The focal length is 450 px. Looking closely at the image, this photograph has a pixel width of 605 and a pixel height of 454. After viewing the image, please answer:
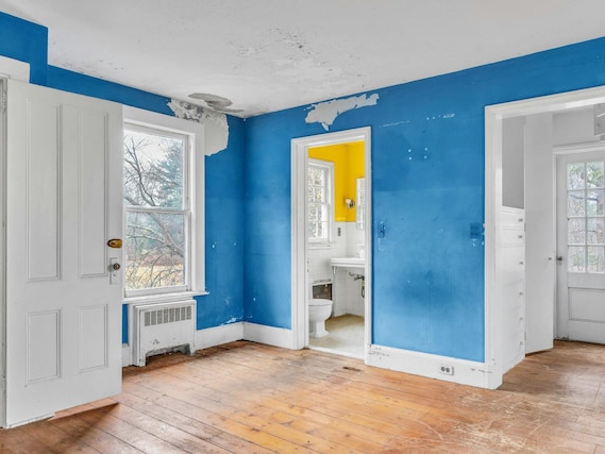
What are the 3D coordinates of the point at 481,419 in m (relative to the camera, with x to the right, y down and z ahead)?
(1.21, 1.30, 3.06)

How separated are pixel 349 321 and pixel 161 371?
9.97 ft

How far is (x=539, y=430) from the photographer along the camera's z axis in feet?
9.53

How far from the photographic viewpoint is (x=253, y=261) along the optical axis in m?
5.34

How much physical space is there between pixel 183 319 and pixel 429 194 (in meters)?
2.71

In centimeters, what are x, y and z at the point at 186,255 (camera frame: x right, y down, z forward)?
(-125, 31, 482)

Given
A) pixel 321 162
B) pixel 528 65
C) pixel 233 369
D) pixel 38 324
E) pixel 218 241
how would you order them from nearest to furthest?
pixel 38 324 → pixel 528 65 → pixel 233 369 → pixel 218 241 → pixel 321 162

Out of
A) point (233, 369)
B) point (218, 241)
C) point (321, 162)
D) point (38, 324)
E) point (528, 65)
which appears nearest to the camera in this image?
point (38, 324)

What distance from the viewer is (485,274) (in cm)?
370

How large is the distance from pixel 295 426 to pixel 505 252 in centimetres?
239

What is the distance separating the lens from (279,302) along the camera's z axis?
16.7ft

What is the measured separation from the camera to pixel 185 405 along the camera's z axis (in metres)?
3.29

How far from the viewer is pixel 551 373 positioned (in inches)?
160

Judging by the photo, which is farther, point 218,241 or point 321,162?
point 321,162

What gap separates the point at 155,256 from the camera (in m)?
4.54

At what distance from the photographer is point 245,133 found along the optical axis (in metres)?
5.44

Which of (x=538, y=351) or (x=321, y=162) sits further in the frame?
(x=321, y=162)

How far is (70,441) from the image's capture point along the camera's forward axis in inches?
105

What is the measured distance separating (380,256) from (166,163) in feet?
7.81

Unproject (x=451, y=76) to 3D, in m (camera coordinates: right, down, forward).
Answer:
(1.28, -1.30, 3.90)

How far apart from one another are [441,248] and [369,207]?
80 cm

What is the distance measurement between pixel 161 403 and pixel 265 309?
203 centimetres

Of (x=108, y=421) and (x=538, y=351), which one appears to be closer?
(x=108, y=421)
